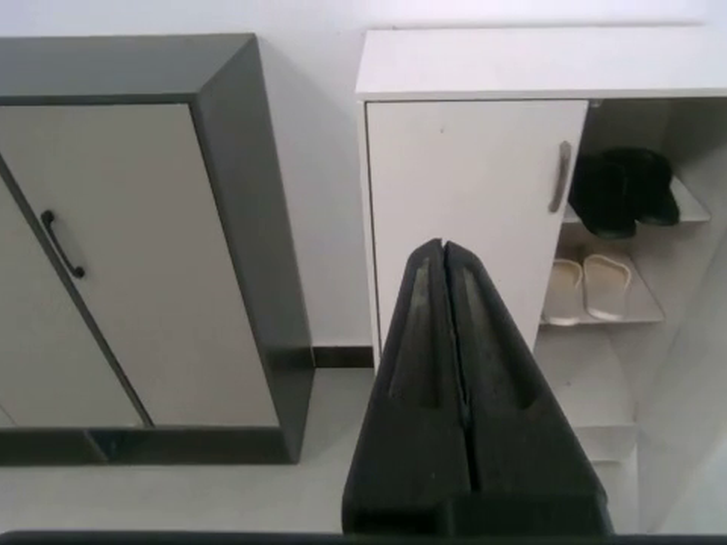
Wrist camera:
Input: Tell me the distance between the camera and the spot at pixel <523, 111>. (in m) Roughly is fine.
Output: The spot at pixel <523, 111> sits 0.55 metres from the camera.
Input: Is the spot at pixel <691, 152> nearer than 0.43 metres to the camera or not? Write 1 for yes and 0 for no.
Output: 0
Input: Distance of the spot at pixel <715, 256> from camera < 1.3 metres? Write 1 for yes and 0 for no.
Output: 1
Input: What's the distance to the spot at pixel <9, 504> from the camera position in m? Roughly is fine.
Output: From where the picture was taken, the spot at pixel <9, 504> is about 1.04 metres away.
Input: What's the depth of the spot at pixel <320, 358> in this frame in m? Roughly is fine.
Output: From the viewpoint of this photo, the spot at pixel <320, 358> is 1.20 metres away.
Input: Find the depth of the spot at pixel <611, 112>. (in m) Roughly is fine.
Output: The spot at pixel <611, 112> appears at a camera distance of 0.81 metres.
